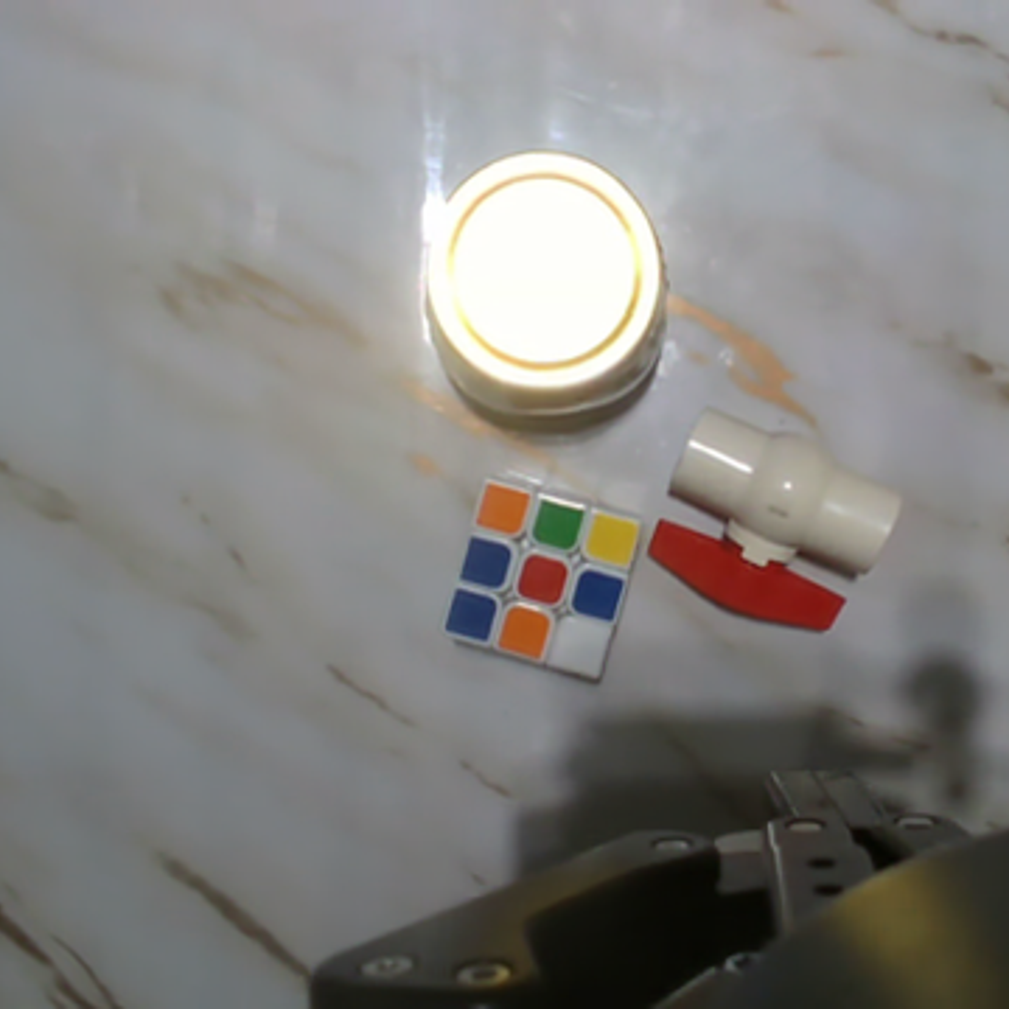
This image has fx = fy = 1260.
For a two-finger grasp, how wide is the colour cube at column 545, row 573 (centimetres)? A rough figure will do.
5
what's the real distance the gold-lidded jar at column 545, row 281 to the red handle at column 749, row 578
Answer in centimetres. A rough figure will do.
14
